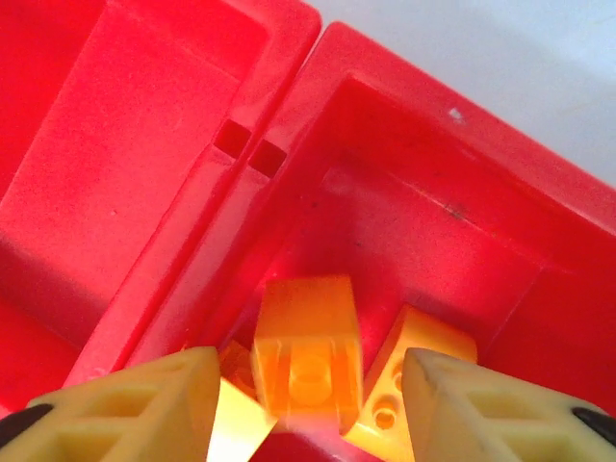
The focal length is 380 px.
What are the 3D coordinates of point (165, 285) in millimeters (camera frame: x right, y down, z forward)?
(-34, 13, 90)

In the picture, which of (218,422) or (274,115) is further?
(218,422)

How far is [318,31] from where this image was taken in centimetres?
8.6

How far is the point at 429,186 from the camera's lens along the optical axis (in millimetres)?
141

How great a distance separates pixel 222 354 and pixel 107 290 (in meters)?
0.063

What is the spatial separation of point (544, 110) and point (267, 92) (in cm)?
12.8

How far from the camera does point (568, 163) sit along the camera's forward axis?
83 mm

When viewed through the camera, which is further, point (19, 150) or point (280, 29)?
point (19, 150)

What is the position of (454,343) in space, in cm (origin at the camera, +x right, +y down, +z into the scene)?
(5.8, 4.4, 14.8)

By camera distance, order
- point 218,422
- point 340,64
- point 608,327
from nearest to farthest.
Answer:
1. point 340,64
2. point 608,327
3. point 218,422

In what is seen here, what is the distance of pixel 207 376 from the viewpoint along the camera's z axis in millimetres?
85

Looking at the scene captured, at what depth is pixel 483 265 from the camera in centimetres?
15.6

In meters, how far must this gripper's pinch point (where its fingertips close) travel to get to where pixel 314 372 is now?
0.019

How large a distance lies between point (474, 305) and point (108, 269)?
0.530 feet

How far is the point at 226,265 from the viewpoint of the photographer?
0.090 m

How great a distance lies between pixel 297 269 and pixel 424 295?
0.055 m

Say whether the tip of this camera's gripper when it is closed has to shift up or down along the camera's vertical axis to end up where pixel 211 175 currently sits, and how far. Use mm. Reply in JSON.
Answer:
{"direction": "up", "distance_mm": 47}

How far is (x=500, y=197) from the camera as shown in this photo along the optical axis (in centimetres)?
10.6

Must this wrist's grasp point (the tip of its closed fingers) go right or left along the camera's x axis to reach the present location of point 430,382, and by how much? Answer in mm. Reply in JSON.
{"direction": "right", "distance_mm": 23}

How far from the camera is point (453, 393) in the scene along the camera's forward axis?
0.068m

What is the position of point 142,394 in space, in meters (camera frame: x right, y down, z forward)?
(-0.031, 0.031, 0.072)

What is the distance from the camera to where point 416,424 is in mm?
83

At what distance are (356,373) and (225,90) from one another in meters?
0.125

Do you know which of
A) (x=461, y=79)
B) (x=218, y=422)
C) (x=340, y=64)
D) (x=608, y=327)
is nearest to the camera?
(x=340, y=64)

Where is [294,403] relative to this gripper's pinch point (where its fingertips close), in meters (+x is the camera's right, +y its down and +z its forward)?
(-0.005, 0.018, 0.019)

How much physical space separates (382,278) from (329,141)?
67mm

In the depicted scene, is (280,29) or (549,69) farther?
(549,69)
